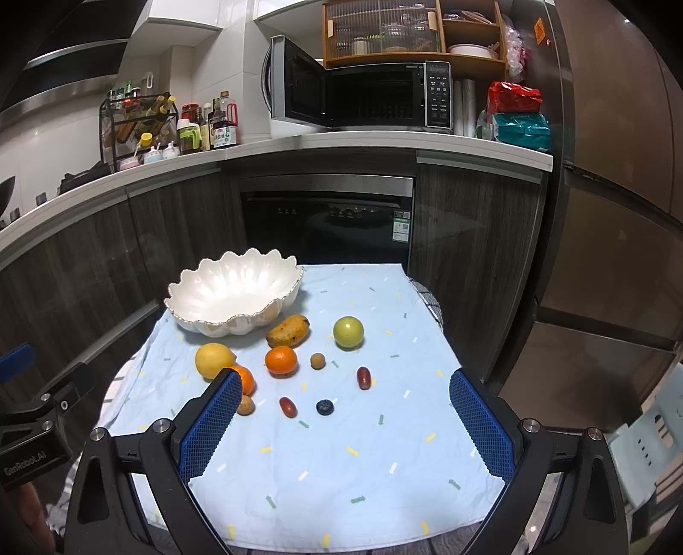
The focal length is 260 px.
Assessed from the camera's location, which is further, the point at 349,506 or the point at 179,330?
the point at 179,330

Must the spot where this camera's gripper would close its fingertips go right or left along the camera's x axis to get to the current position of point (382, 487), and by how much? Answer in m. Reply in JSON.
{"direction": "right", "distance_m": 0.038}

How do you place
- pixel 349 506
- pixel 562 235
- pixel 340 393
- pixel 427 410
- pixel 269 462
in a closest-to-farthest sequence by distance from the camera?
pixel 349 506 → pixel 269 462 → pixel 427 410 → pixel 340 393 → pixel 562 235

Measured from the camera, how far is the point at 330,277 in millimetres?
612

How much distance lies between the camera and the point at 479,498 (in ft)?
0.606

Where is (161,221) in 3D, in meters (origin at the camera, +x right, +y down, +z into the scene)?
(-0.525, -0.211, 0.603)

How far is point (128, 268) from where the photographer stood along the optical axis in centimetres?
53.3

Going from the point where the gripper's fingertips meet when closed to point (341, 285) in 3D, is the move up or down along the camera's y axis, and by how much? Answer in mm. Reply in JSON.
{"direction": "up", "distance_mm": 58}

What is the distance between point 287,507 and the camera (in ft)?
0.642

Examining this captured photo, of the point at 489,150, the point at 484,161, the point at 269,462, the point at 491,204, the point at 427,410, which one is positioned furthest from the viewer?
the point at 491,204

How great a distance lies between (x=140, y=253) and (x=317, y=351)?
1.912 ft

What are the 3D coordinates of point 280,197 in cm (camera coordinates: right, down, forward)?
(-19.8, -30.3, 76.2)

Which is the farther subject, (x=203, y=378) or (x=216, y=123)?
(x=216, y=123)

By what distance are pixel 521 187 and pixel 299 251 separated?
67.5 cm

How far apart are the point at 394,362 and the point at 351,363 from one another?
0.065 metres

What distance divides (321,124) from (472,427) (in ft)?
2.844

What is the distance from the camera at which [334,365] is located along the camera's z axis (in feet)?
1.244

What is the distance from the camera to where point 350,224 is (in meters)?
0.717

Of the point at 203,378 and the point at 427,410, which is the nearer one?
the point at 427,410

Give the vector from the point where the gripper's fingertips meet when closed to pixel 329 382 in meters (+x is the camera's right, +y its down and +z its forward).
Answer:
(-0.022, 0.085, 0.221)

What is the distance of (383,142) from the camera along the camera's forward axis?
538 mm

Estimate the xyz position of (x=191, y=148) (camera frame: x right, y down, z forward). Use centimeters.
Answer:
(-59.3, -57.1, 77.9)

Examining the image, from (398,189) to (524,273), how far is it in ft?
1.297

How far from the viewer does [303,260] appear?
0.852 metres

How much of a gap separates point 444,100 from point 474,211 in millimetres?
376

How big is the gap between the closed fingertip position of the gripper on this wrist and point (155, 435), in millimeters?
94

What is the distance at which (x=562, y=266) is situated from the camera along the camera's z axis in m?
0.423
